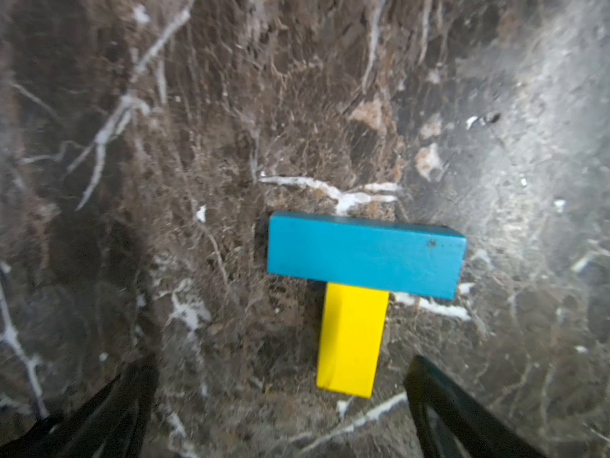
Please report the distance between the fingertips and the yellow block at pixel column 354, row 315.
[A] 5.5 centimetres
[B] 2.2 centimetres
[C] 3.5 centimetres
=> A
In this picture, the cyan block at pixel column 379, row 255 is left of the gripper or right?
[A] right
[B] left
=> A
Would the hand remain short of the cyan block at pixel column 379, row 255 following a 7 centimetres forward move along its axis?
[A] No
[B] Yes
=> A
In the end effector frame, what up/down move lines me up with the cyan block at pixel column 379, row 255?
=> Up by 2.0 centimetres
